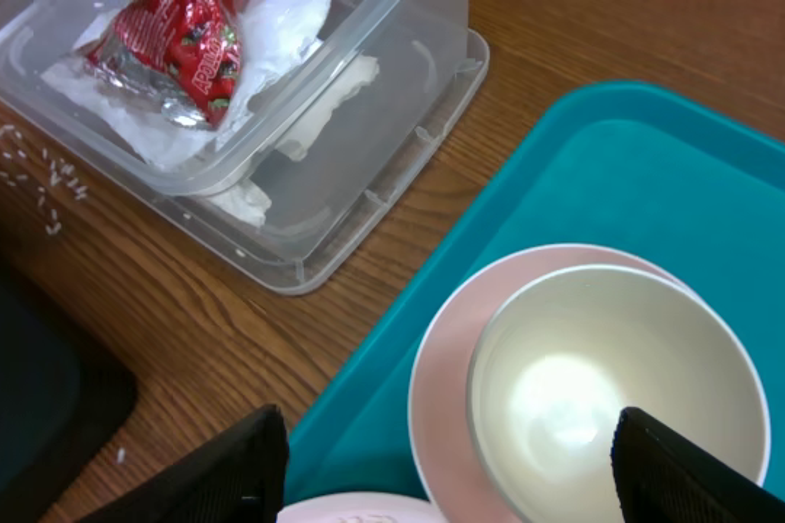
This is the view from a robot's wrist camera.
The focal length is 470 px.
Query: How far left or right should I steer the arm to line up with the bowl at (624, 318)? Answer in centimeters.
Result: Right: 5.8 centimeters.
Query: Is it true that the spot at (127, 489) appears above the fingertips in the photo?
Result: No.
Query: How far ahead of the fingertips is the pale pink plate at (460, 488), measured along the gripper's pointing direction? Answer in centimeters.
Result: ~4.0 centimeters.
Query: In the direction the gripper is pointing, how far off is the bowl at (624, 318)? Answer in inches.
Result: ~2.5 inches.
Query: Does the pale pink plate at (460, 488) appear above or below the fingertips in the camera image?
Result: Below.
